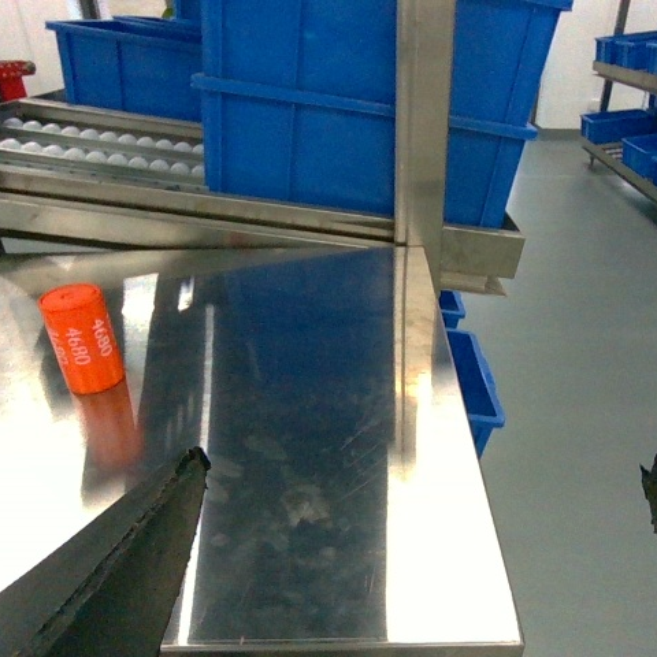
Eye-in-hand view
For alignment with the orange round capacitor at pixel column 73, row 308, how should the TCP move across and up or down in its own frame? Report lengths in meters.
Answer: left: 0.25, down: 0.12
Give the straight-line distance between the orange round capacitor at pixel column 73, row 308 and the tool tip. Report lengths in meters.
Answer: 0.41
